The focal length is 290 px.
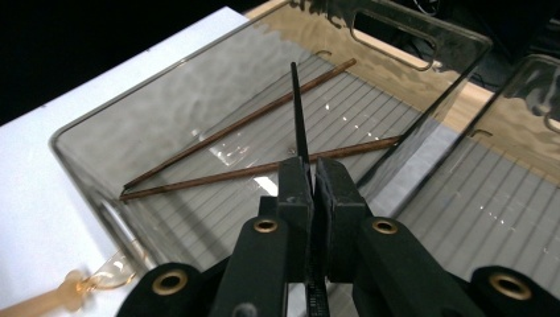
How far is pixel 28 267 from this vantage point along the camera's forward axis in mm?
206

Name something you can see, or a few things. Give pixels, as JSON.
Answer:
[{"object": "thin black chopstick", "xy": [299, 119]}]

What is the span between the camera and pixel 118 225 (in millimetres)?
146

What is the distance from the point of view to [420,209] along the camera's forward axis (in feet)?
0.70

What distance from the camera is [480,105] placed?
0.850ft

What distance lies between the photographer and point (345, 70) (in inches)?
11.73

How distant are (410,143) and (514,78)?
8.9cm

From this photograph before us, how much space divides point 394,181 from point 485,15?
141.6 cm

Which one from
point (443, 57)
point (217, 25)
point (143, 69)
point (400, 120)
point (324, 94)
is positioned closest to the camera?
point (443, 57)

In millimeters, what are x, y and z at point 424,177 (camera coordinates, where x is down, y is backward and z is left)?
(15, -225, -114)

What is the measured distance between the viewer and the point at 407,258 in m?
0.06

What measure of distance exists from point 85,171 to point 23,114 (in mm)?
223

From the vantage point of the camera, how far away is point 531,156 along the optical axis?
0.23 m

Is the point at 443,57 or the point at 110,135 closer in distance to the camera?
the point at 110,135

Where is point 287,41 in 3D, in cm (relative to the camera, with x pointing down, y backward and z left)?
(-11.3, -27.7, -0.7)

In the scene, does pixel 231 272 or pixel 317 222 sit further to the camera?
pixel 317 222

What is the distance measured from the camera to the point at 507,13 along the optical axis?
1.12 metres

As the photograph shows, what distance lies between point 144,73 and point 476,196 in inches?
13.40
